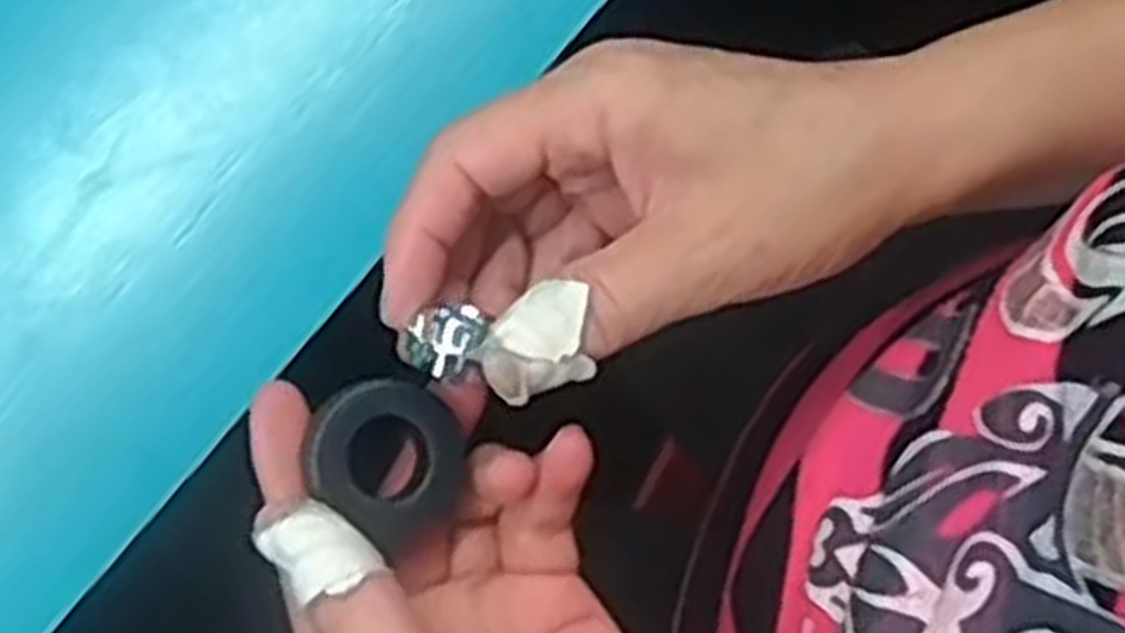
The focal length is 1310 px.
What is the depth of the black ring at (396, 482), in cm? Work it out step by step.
Endpoints: (319, 407), (451, 519)
True size ≈ 4.2 cm
Apparent size = √((451 - 319)² + (519 - 407)²) = 173 px
Depth = focal length · true size / apparent size = 1310 · 4.2 / 173 = 31.8 cm
